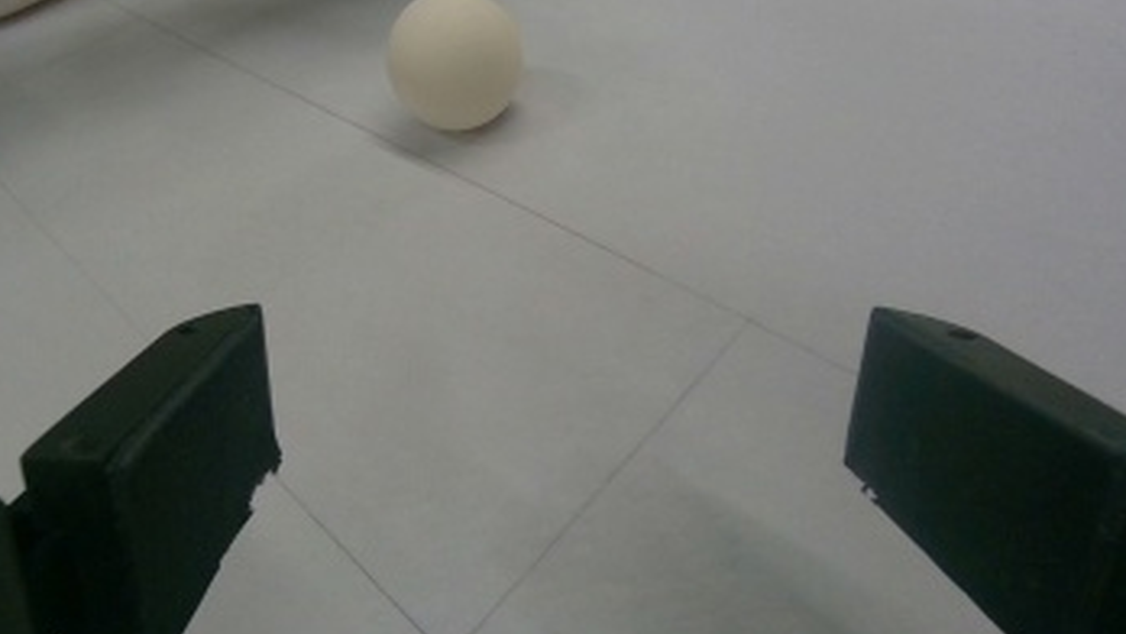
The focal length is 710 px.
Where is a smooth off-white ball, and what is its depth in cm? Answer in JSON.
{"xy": [454, 63], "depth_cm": 19.2}
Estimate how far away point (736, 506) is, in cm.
12.8
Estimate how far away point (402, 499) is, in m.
0.140
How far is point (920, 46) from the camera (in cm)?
21.3
